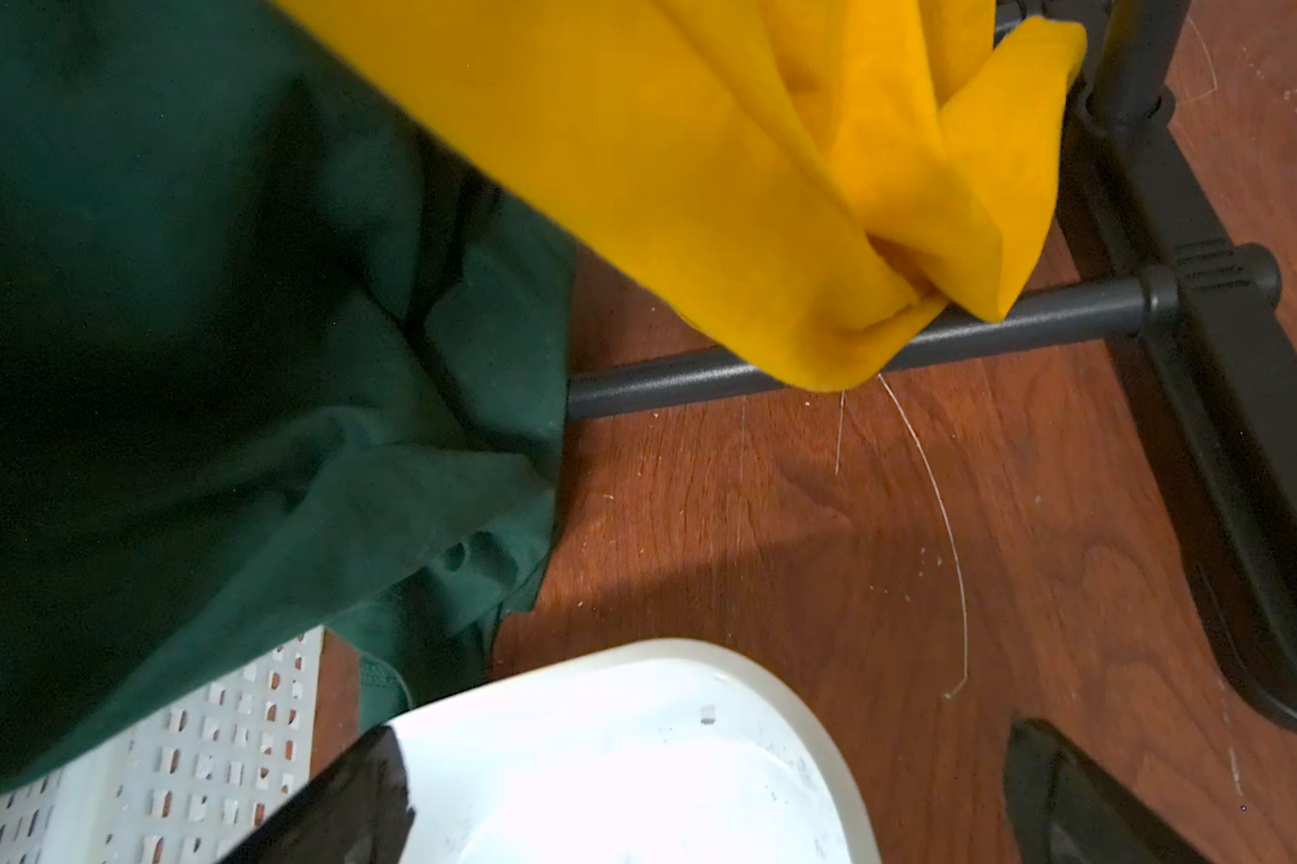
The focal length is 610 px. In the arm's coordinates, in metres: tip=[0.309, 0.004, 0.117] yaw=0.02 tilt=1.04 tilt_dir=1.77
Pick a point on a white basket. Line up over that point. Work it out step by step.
White basket: pixel (155, 799)
Where the gripper would land: (820, 784)
Error right in the image ~ -0.176 m
Error up in the image ~ -0.004 m
Image right, in the arm's axes = (cos(yaw), sin(yaw)) = (cos(0.02), sin(0.02)) = (1.000, 0.020)
Image up, in the arm's axes = (-sin(yaw), cos(yaw)) = (-0.020, 1.000)
Move = error right * image right + error up * image up = -0.176 * (1.000, 0.020) + (-0.004) * (-0.020, 1.000) = (-0.176, -0.008) m
New position = tip + move = (0.309, 0.004) + (-0.176, -0.008) = (0.133, -0.004) m
Length of the move = sqrt((-0.176)**2 + (-0.008)**2) = 0.176 m
Lined up already (within 0.02 m)? 0.176 >= 0.02, so no
